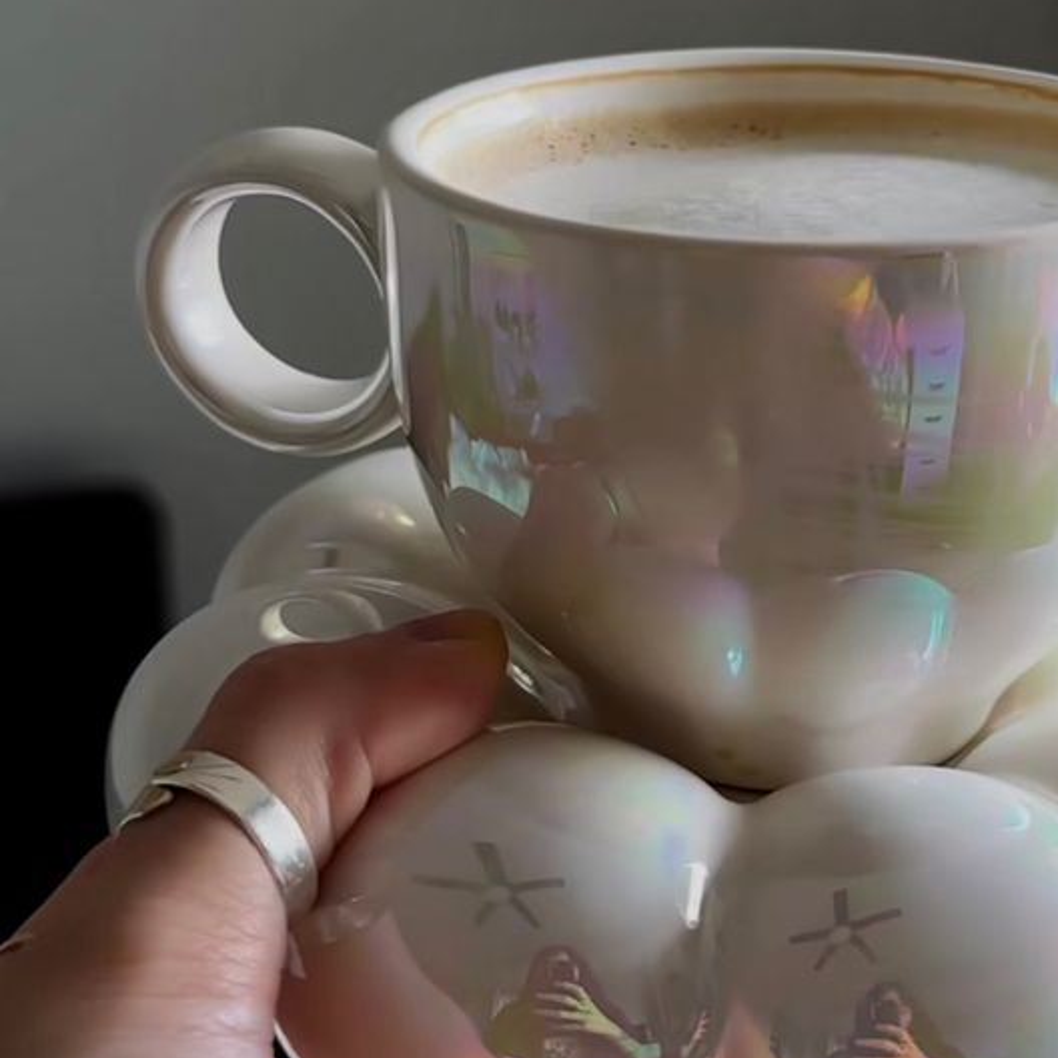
Looking at this picture, how long is the silver ring @ (241, 812), in cm? A rough figure will do. Tell me briefly.
Answer:
2 cm, roughly.
distance camera the silver ring @ (241, 812)
Report lengths in cm. A rough figure will do. Tell me briefly.
Answer:
Looks like 35 cm.
Please tell me the depth of the bubble-shaped saucer @ (848, 888) as seen from the camera. Report lengths in cm. A rough figure will do. Tell me briefly.
Answer:
33 cm, roughly.
I'm wondering how far the silver ring @ (241, 812) is from the bubble-shaped saucer @ (848, 888). Report lengths in cm. A rough figure will do. Tell me briefly.
Answer:
Just about 7 cm.
